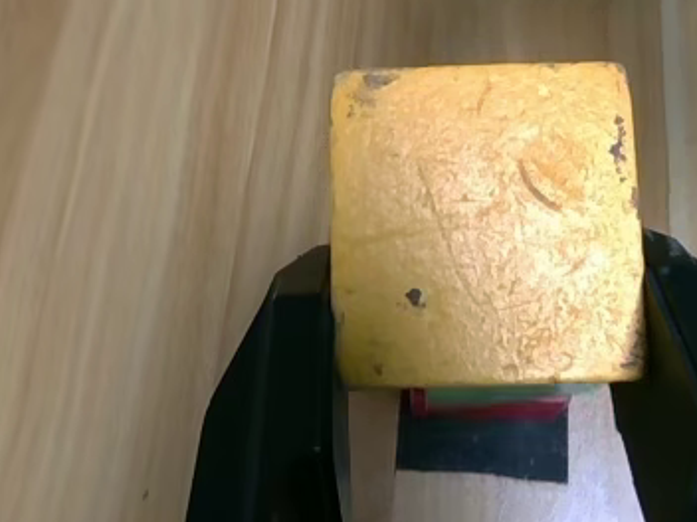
1. For the yellow block located at 484,224 and the surface at 22,495, whose distance to the camera is larger?
The surface at 22,495, by depth.
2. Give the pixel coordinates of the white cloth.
I'd need a view that shows the white cloth, and this one doesn't.
